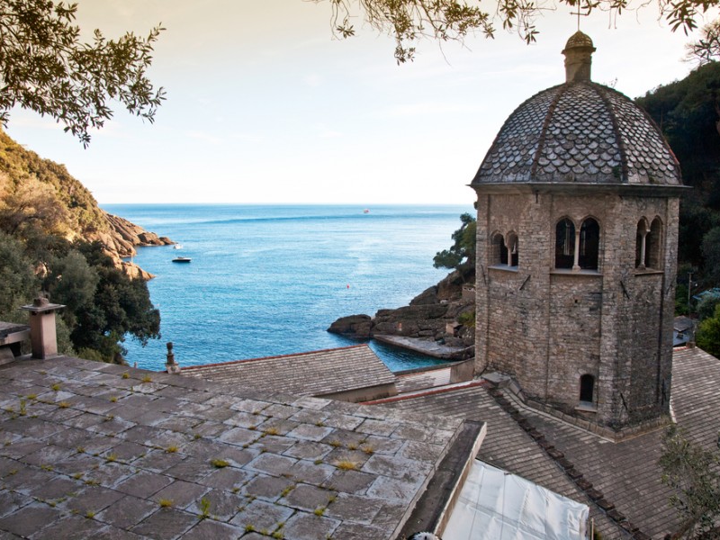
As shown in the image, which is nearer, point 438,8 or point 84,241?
point 438,8

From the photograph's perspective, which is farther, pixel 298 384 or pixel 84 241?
pixel 84 241

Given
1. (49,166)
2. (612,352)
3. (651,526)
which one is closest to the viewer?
(651,526)

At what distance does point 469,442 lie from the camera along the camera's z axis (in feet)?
21.4

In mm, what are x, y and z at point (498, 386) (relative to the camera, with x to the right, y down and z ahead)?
(4038, 3411, 15686)

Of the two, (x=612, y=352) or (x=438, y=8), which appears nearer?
(x=438, y=8)

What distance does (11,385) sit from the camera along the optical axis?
7.75 meters

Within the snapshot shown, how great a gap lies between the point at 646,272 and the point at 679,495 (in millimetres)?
5710

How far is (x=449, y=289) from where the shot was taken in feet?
192

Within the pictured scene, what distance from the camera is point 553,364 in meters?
15.3

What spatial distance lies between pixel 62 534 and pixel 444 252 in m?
63.7

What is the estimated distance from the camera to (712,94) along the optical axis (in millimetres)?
43027

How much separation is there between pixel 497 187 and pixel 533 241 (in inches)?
72.6

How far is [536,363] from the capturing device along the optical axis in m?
15.3

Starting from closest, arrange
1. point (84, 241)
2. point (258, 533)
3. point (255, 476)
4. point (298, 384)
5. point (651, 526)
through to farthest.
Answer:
point (258, 533)
point (255, 476)
point (651, 526)
point (298, 384)
point (84, 241)

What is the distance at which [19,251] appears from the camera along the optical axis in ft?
88.9

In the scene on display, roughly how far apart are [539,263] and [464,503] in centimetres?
901

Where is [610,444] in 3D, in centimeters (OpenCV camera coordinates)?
(676, 470, 1454)

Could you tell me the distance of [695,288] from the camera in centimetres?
4149

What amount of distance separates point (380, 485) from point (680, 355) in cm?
1820

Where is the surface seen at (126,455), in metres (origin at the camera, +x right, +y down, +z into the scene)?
(-2.55, 2.03, 5.75)

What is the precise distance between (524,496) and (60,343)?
73.0 ft

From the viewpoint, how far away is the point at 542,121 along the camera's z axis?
15.2 meters
